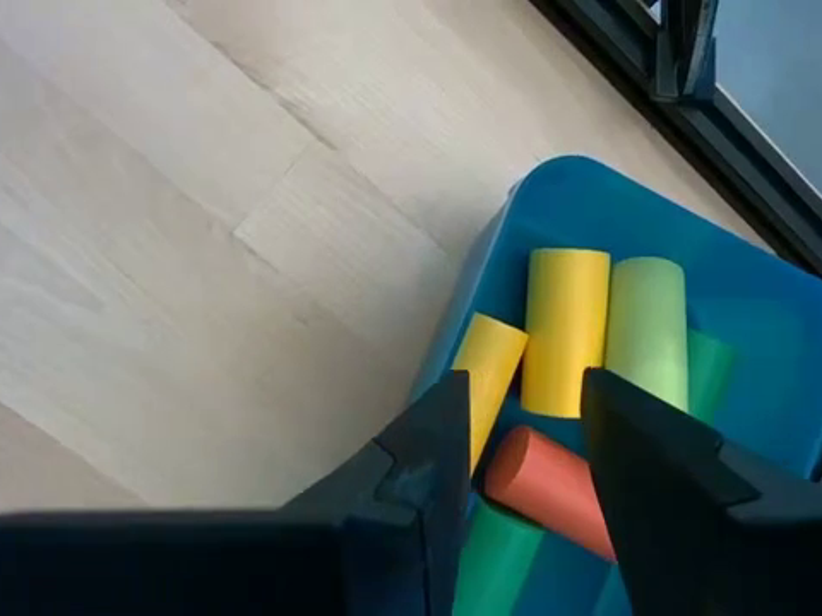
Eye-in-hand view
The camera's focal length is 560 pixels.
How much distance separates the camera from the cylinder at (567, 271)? About 20.3 cm.
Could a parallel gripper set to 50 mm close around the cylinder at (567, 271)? yep
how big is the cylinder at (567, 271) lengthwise 6.1 cm, roughly.
